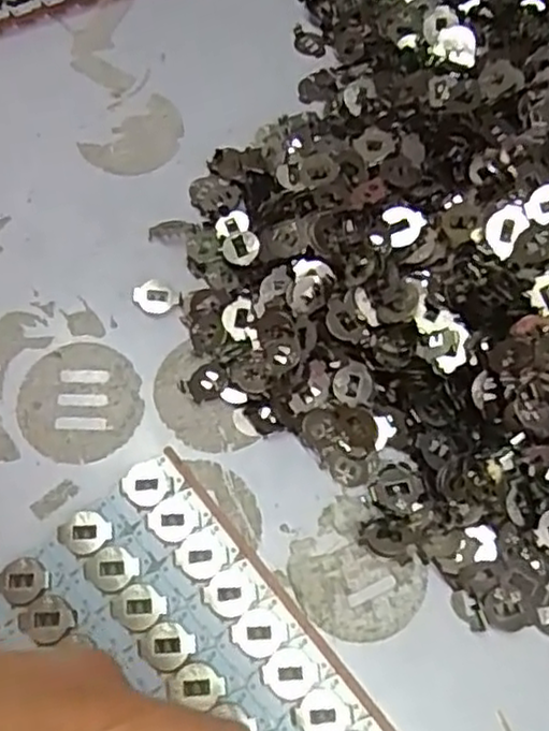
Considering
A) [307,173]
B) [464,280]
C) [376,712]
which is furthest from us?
[307,173]

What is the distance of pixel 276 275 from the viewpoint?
0.33 m

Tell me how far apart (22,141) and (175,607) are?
0.770 ft

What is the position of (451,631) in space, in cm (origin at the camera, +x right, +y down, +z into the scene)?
(6.8, 10.4, 29.8)

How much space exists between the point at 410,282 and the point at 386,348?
0.03 metres

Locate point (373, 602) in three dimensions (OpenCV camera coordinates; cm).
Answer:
(3.8, 9.3, 29.8)

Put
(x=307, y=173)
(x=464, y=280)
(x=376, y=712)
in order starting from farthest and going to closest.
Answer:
(x=307, y=173) > (x=464, y=280) > (x=376, y=712)

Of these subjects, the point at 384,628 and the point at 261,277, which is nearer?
the point at 384,628

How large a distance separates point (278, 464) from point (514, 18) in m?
0.27

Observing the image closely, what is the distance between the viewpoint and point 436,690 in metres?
0.29

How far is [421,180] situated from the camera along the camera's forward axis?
32.9 centimetres

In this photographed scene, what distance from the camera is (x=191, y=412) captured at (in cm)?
32.3

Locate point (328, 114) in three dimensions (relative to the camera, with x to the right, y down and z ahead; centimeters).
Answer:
(2.6, -12.5, 37.2)

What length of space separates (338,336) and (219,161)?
0.12 metres

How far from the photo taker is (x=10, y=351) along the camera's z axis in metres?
0.33

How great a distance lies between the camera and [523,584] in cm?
30.1

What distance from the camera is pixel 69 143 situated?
14.60 inches

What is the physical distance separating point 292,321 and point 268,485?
7.1 centimetres

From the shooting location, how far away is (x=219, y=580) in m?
0.29

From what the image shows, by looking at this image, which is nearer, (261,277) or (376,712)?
(376,712)

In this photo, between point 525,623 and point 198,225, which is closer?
point 525,623

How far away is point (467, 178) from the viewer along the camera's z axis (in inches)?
12.85
